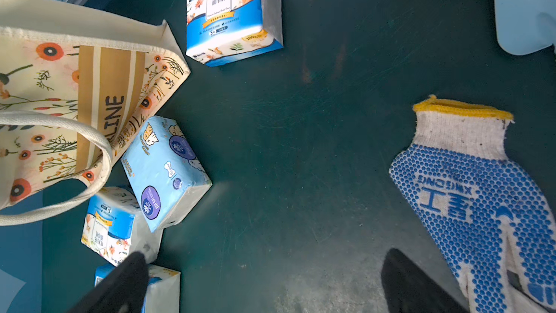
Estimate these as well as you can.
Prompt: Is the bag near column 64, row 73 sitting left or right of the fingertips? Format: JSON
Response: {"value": "left"}

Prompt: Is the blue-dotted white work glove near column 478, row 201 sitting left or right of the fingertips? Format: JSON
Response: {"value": "right"}

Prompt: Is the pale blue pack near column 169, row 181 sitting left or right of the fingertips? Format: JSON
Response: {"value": "left"}

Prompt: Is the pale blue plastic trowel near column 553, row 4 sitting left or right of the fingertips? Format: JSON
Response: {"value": "right"}

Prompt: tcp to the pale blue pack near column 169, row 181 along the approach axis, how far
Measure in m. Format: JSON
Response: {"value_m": 0.231}

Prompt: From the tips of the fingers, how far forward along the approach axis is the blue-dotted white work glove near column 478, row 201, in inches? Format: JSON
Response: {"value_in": 4.5}

